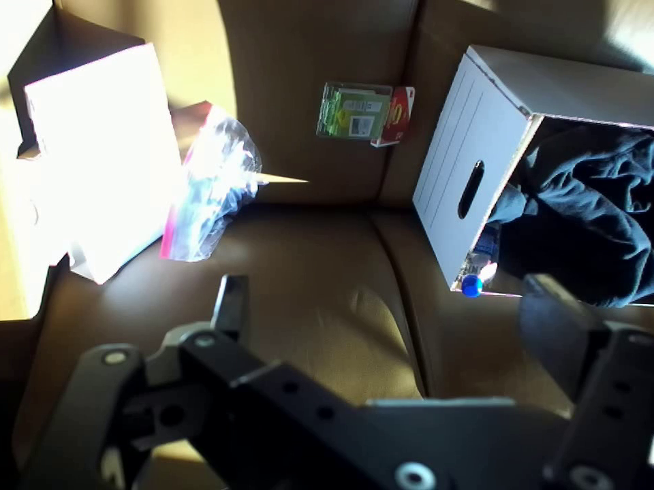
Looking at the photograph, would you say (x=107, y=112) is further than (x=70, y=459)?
Yes

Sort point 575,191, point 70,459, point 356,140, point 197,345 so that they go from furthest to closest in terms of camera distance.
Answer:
point 356,140 > point 575,191 > point 197,345 > point 70,459

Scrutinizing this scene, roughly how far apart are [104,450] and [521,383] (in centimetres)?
84.8

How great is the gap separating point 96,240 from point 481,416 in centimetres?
73.7

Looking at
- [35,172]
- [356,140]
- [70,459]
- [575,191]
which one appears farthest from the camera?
[356,140]

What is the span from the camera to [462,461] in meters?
0.085

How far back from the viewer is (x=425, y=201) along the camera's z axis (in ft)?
3.406

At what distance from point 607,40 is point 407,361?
657mm

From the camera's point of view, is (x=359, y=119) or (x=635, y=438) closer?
(x=635, y=438)

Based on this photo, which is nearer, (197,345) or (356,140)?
(197,345)

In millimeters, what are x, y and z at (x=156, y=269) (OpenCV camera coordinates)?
(-283, 40, 811)

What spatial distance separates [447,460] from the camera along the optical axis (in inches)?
3.29

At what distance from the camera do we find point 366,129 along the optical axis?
3.066 feet

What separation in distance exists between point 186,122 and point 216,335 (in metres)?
0.771

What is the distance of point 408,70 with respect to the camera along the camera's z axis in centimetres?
89.9

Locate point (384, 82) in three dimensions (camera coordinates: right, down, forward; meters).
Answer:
(0.100, -0.288, 0.890)

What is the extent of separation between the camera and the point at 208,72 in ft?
2.645

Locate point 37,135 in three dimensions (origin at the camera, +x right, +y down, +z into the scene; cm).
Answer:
(-36.2, -13.8, 60.3)

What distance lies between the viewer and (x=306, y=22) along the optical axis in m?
0.790

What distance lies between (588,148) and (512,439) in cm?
77.6

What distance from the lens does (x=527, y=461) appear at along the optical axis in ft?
0.280

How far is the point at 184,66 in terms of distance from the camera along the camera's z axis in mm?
792

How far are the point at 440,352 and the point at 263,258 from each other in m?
0.338
